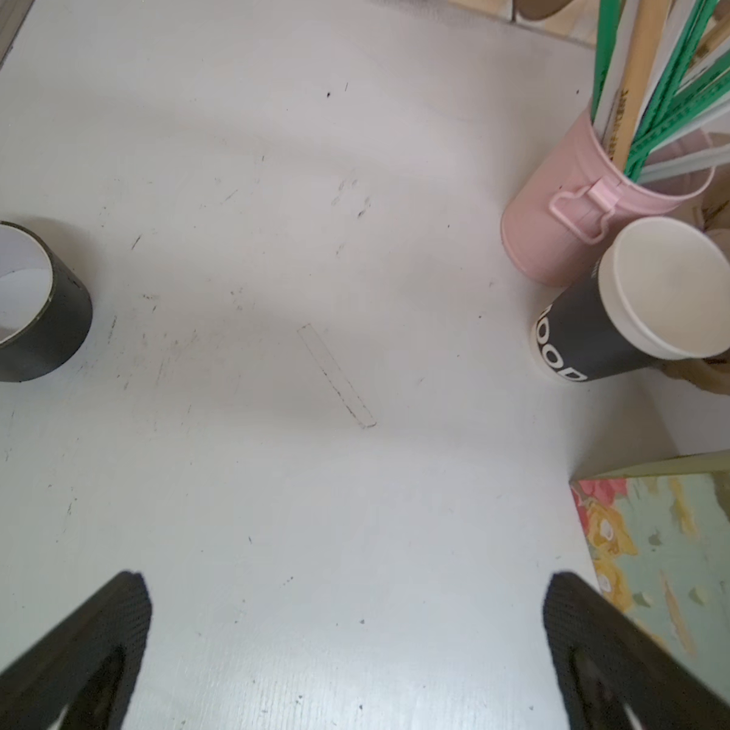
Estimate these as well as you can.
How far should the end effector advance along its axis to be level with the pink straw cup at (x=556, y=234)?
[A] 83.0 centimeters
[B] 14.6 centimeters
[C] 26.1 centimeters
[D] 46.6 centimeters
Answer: C
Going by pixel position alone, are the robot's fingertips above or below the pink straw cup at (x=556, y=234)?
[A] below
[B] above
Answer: A
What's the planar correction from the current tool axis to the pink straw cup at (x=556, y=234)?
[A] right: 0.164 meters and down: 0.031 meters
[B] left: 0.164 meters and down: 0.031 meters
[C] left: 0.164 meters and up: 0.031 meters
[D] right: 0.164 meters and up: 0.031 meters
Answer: D
